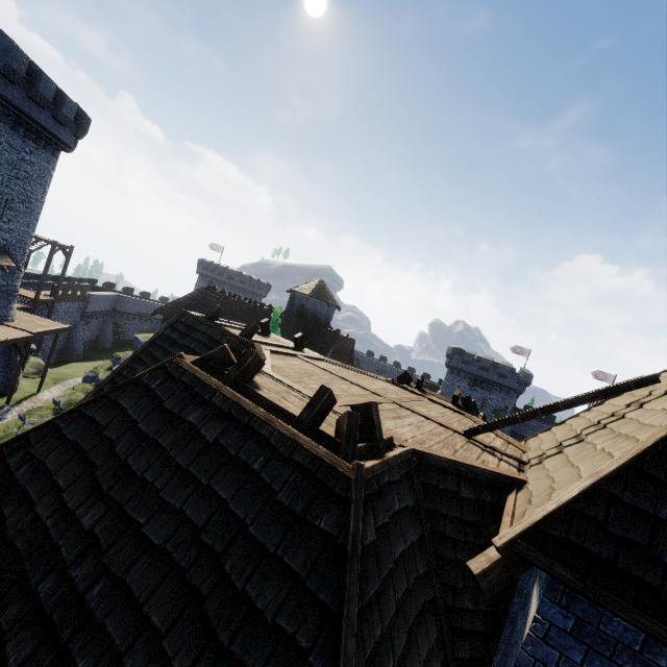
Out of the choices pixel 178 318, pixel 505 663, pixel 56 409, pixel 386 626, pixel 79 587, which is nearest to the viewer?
pixel 386 626

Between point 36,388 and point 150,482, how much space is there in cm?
3672

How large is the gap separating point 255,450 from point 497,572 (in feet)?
8.15

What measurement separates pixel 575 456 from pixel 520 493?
890 mm

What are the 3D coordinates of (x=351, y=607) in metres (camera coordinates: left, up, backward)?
(-0.13, -1.92, -2.34)

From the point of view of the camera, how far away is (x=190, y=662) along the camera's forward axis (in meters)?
2.37

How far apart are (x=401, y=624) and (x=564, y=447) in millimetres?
3933

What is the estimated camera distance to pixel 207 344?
8227 millimetres

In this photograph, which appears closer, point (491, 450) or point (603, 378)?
point (491, 450)

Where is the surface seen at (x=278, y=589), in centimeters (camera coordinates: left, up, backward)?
(42, -194, -254)

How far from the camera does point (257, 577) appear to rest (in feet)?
8.56

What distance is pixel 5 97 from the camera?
19266 millimetres

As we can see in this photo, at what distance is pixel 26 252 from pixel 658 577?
36.0m

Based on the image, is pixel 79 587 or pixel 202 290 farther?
pixel 202 290

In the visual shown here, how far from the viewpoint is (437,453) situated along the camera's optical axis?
4371 millimetres

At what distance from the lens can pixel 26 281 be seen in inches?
1475

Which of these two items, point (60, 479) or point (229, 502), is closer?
point (229, 502)

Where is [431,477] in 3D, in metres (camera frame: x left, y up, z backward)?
(-1.24, -1.82, -4.21)

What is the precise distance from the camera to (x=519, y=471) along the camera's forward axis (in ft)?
17.7

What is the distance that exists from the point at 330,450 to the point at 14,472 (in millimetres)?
3743

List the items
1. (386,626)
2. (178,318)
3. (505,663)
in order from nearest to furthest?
(386,626) → (505,663) → (178,318)

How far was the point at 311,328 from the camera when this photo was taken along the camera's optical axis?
35.7 m

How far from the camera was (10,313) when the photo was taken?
25734 millimetres
